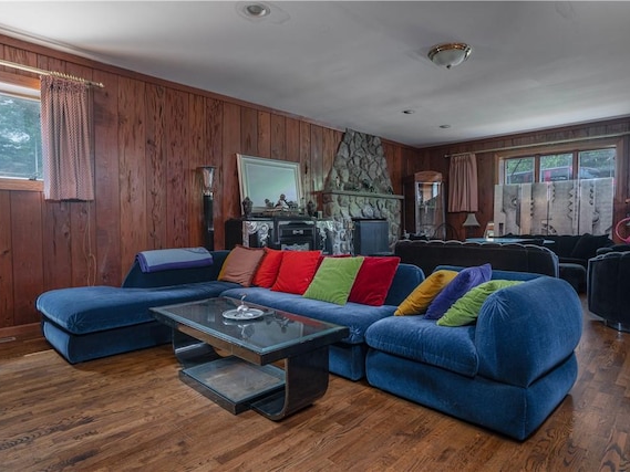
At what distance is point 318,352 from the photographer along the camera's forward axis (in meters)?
2.13

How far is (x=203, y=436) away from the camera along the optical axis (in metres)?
1.89

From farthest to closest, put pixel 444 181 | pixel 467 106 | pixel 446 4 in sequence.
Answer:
1. pixel 444 181
2. pixel 467 106
3. pixel 446 4

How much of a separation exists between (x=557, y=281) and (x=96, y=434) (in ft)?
8.65

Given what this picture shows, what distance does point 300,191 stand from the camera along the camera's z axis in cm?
584

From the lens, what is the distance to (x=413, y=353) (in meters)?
2.12

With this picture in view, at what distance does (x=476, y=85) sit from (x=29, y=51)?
4.64 meters

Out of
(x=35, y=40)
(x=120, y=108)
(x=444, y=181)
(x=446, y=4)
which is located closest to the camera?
(x=446, y=4)

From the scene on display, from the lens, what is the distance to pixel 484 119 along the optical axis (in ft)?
20.2

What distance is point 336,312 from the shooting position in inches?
103

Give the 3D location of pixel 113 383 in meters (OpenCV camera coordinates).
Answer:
(-1.31, 0.96, 2.50)

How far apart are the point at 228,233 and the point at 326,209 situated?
1.85 metres

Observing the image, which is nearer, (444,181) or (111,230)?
(111,230)

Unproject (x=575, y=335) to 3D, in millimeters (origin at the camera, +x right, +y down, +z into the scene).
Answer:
(1484, 568, 2191)

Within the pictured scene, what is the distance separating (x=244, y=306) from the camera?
263 cm

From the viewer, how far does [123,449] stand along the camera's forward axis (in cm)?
177

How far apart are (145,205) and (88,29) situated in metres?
1.76

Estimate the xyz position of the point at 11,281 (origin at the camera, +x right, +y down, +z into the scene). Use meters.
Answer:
(-2.73, 0.41, 3.46)

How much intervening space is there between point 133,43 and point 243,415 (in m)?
3.31

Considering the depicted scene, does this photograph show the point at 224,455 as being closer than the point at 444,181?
Yes

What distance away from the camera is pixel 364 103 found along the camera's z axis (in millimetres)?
5288

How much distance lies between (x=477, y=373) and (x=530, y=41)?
304 centimetres

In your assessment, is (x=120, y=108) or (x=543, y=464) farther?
(x=120, y=108)
